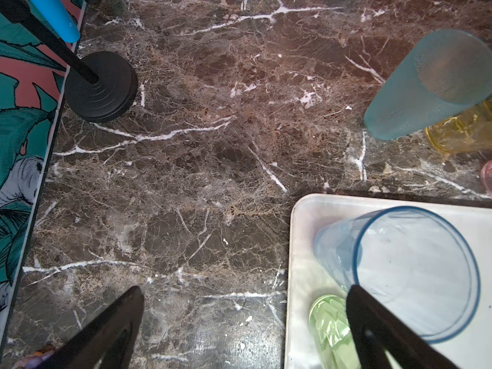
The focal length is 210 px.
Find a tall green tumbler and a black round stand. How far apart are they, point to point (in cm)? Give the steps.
Tall green tumbler: at (446, 76), depth ~ 19.8 cm
Black round stand: at (100, 101), depth ~ 31.9 cm
Offset in the image plane ~ 41.6 cm
Depth offset = 31.9 - 19.8 = 12.1 cm
Distance = sqrt(offset in the image plane**2 + depth offset**2) = sqrt(41.6**2 + 12.1**2) = 43.3 cm
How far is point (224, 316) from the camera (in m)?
0.270
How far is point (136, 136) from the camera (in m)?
0.324
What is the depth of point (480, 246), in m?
0.269
